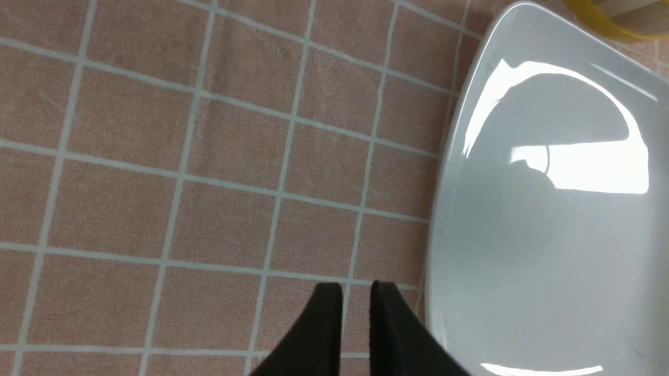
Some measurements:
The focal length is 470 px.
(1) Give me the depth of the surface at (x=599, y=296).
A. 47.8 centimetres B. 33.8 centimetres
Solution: B. 33.8 centimetres
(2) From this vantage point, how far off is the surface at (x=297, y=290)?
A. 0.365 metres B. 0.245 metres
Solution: B. 0.245 metres
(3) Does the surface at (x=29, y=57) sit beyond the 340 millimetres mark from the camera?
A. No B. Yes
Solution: A. No
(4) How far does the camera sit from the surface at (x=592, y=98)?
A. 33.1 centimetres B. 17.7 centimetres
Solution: A. 33.1 centimetres
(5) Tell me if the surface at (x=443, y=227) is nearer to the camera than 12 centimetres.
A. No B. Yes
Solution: A. No
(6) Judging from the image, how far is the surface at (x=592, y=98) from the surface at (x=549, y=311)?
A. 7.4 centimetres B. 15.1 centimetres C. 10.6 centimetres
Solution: B. 15.1 centimetres
